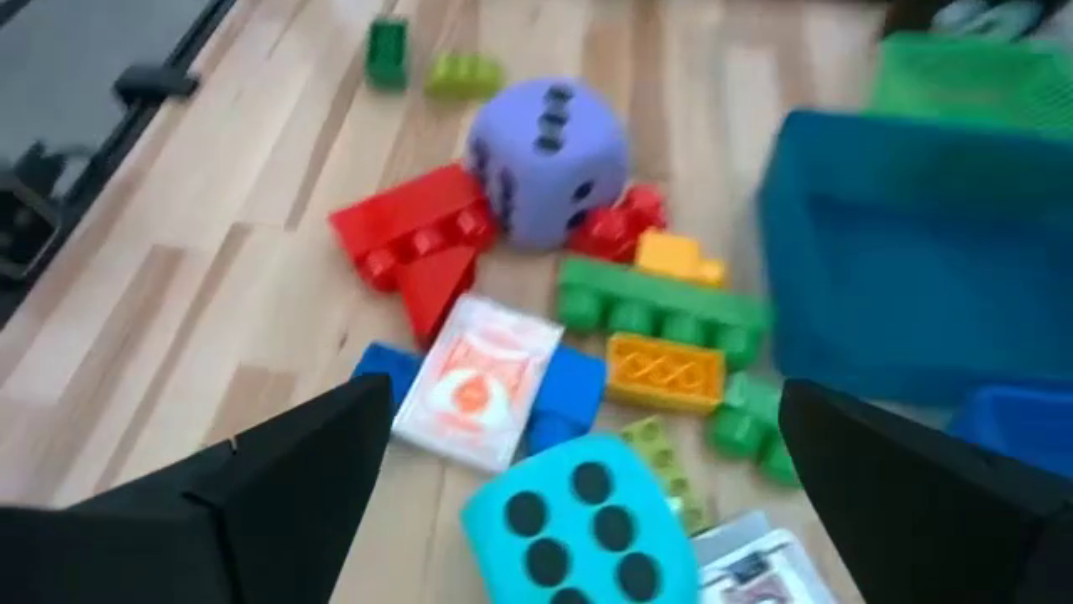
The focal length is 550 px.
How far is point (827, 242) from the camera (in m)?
0.40
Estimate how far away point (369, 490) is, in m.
0.10
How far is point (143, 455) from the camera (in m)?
0.29
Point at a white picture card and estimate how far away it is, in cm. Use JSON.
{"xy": [478, 378], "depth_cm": 30.5}
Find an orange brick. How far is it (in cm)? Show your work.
Location: (669, 368)
Edge pixels: (607, 366), (725, 385)
Apparent span = sqrt((725 - 607)**2 + (385 - 366)**2) = 120 px
True span ~ 6.7 cm
Distance from the camera = focal length * true span / apparent span = 550 * 6.7 / 120 = 30.7 cm
